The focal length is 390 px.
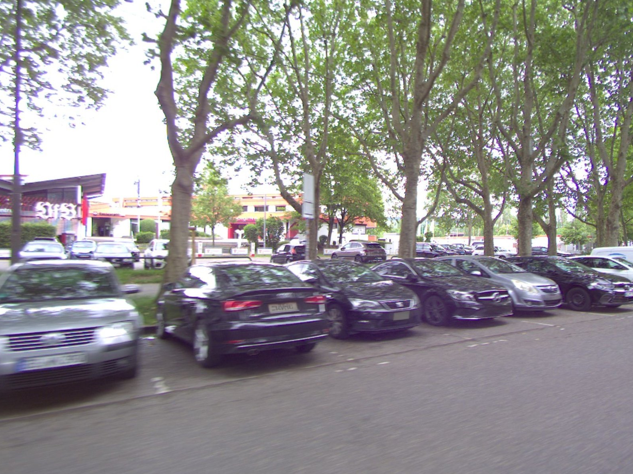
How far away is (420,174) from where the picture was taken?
3143 cm

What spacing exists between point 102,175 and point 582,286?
4003 centimetres

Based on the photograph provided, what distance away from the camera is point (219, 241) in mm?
45301

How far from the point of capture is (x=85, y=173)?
1389 inches

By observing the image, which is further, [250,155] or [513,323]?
[250,155]

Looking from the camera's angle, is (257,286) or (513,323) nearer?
(257,286)

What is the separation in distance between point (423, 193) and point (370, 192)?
68.7ft

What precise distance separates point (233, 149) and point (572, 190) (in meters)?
31.0

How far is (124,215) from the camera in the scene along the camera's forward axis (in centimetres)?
5463

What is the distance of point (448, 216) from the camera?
189 feet

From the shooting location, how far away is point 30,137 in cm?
1867

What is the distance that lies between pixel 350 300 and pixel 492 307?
124 inches

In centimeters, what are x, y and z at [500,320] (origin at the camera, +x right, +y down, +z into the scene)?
(400, 173, 838)

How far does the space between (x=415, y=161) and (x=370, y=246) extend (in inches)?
513

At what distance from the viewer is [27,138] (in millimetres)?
19940

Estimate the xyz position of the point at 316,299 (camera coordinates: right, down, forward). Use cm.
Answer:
(0, 87, 567)

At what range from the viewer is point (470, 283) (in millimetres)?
8028

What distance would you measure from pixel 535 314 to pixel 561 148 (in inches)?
333

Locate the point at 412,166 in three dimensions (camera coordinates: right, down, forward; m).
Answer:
(3.18, -2.24, 12.94)

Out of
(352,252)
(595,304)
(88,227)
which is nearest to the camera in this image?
(595,304)

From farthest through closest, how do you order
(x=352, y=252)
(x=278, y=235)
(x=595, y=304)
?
(x=278, y=235)
(x=352, y=252)
(x=595, y=304)

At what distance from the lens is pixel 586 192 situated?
33.7m

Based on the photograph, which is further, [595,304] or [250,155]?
[250,155]
